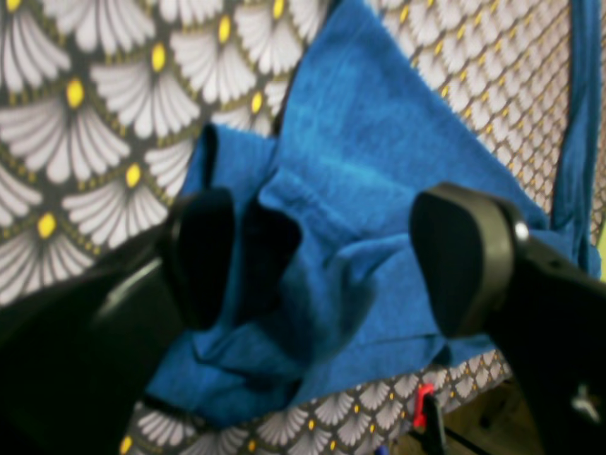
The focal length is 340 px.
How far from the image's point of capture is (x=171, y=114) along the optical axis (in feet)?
0.416

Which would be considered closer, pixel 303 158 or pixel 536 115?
pixel 303 158

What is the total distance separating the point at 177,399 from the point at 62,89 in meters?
0.113

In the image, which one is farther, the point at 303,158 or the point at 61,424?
the point at 303,158

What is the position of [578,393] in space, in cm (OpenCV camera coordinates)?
(5.2, 3.1, 5.9)

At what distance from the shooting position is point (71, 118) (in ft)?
0.361

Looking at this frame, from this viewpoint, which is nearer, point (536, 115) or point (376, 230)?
point (376, 230)

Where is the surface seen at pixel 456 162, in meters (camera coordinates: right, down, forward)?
(0.114, -0.049, 0.247)

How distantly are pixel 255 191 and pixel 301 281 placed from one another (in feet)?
0.136

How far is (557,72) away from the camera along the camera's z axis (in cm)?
33.8

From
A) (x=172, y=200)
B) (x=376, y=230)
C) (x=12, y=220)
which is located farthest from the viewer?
(x=376, y=230)

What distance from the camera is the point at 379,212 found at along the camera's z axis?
0.603 feet

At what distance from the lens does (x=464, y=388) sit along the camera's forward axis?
310 mm

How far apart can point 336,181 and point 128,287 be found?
111mm

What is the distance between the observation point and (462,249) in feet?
0.258

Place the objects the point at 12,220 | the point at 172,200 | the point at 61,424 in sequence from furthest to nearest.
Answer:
the point at 172,200 → the point at 12,220 → the point at 61,424

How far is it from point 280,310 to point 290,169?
62 mm

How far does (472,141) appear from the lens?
25.0 cm

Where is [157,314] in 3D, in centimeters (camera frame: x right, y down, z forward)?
(-3.2, 2.0, 8.0)

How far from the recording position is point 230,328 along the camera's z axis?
14.7 centimetres

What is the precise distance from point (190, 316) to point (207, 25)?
0.104 metres

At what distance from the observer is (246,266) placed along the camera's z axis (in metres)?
0.149

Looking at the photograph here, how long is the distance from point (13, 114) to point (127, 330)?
0.249 ft
